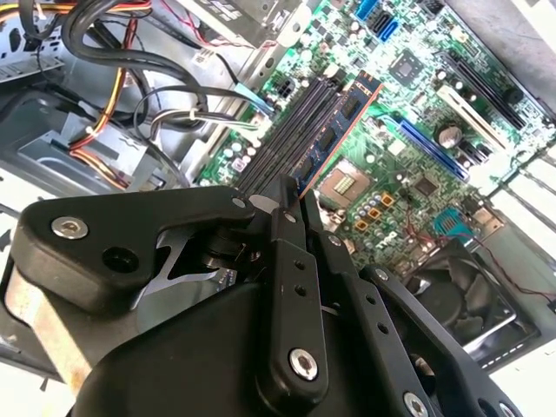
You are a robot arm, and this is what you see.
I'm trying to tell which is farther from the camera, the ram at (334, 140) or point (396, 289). The ram at (334, 140).
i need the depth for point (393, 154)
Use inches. 12.7 inches.
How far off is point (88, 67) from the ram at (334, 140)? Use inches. 9.7 inches.
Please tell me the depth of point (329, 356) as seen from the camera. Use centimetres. 7.5 centimetres.
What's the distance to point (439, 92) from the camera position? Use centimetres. 29.1 centimetres.
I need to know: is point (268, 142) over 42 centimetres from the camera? No.
